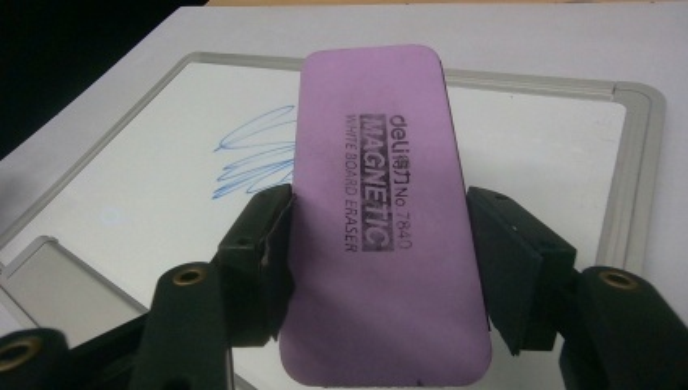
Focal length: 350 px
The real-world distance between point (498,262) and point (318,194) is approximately 4.5 centimetres.
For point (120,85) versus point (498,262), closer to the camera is point (498,262).
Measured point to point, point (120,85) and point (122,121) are 11.7 centimetres apart.
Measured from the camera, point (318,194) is 9.0 centimetres away.
